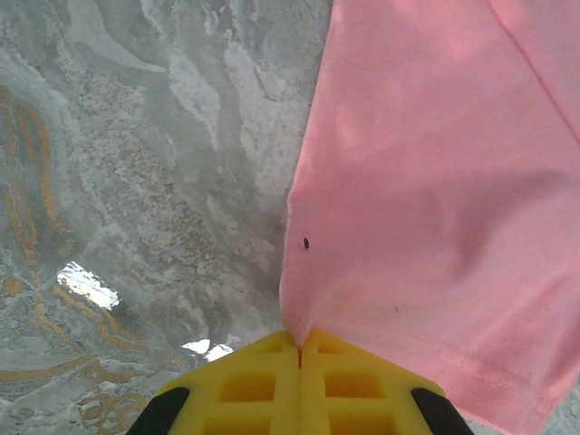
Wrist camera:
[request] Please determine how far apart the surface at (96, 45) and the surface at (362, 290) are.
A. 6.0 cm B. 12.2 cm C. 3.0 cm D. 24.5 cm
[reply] B
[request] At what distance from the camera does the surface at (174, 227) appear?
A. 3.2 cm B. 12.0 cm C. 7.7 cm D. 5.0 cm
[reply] B
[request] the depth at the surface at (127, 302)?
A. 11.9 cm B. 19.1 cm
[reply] A
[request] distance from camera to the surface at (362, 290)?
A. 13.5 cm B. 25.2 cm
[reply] A
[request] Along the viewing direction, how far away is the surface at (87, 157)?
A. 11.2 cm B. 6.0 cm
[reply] A
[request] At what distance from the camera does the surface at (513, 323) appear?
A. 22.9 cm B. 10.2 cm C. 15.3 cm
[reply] C
